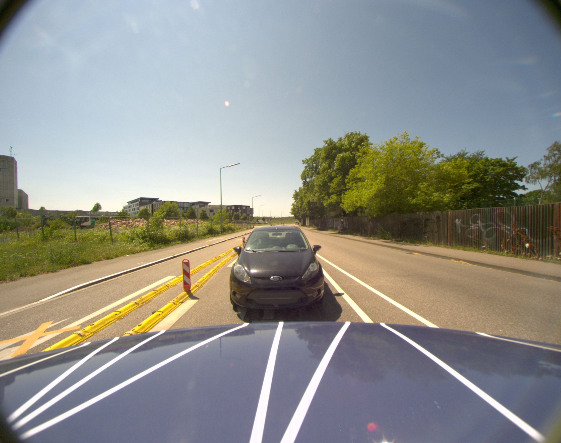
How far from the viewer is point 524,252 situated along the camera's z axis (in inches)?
306

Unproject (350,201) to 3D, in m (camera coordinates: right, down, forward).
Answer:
(6.67, -2.16, 19.13)

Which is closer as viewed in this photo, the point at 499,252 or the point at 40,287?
the point at 40,287

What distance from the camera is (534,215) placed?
745cm

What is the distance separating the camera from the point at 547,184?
4695 cm

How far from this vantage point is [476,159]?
48.3m

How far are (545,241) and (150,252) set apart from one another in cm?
1732

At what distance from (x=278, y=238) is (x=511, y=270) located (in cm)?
793

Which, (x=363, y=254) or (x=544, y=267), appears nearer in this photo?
(x=544, y=267)

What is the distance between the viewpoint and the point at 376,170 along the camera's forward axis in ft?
47.7

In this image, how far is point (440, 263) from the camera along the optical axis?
8.26 meters

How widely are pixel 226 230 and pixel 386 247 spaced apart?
20809 millimetres

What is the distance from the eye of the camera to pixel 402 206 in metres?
15.1

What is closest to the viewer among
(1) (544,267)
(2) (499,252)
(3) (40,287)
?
(3) (40,287)

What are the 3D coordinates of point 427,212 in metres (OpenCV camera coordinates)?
(9.85, -0.76, 13.30)

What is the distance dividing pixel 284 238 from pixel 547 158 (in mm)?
76995

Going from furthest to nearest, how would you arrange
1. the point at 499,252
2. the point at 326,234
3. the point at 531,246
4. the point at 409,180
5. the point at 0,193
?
the point at 326,234 > the point at 409,180 > the point at 0,193 > the point at 499,252 > the point at 531,246

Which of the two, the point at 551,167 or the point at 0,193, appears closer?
the point at 0,193

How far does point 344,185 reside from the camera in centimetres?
2327

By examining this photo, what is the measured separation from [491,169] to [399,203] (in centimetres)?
4834

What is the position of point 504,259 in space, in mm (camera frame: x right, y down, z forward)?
(9013, 1461, 7965)

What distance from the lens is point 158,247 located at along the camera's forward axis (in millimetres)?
11899

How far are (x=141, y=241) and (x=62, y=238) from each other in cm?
933
